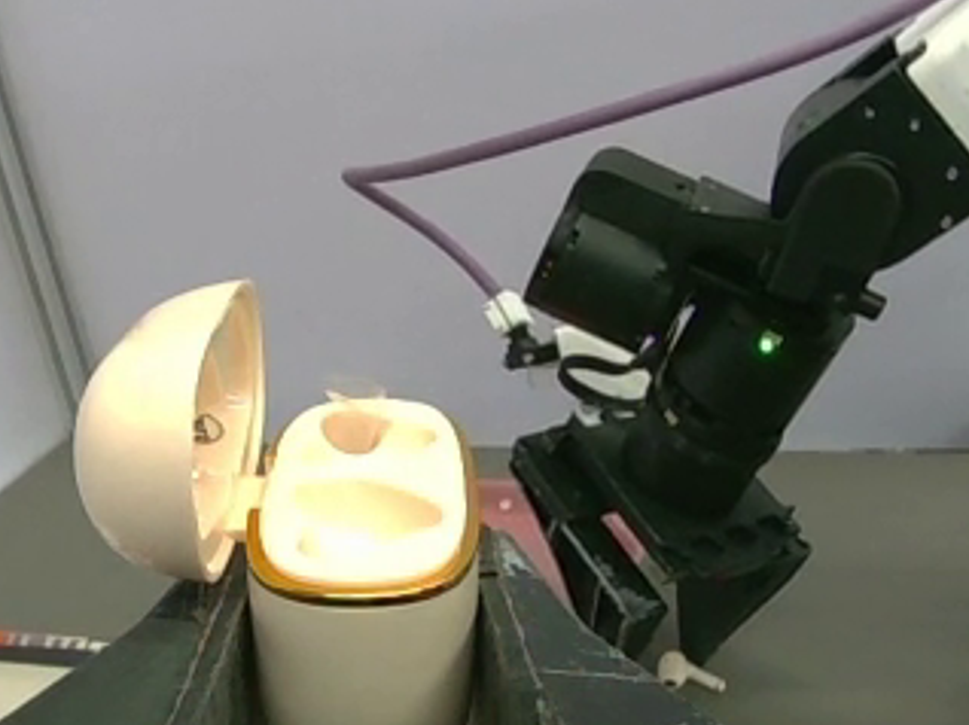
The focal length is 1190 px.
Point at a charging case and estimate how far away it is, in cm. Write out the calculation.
Position in the image: (354, 525)
Opposite edges: (150, 315), (464, 723)
Span in pixels = sqrt((464 - 150)**2 + (723 - 315)**2) = 515 px
Actual span ~ 5.2 cm
Depth = focal length * actual span / span in pixels = 1190 * 5.2 / 515 = 12.0 cm
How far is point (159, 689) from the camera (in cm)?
9.4
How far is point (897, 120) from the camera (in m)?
0.394
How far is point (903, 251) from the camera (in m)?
0.413
